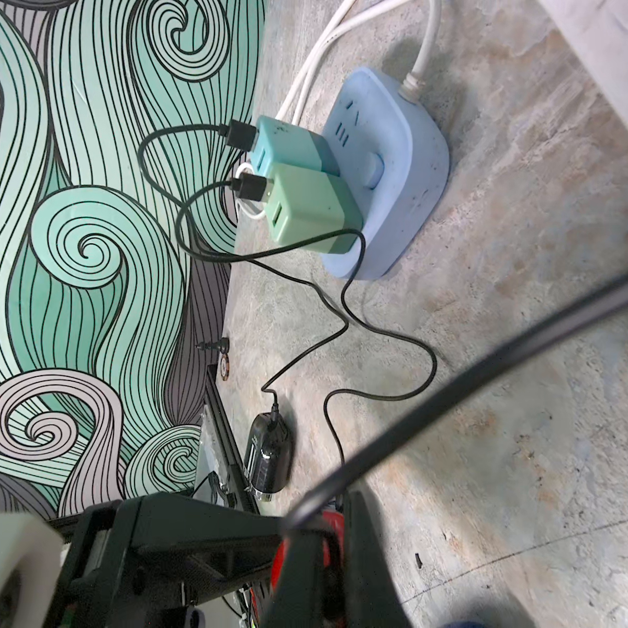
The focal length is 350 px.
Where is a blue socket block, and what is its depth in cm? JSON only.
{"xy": [289, 145], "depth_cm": 20.3}
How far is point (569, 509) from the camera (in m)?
0.13
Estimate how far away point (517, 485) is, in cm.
14.1
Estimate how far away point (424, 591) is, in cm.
18.0
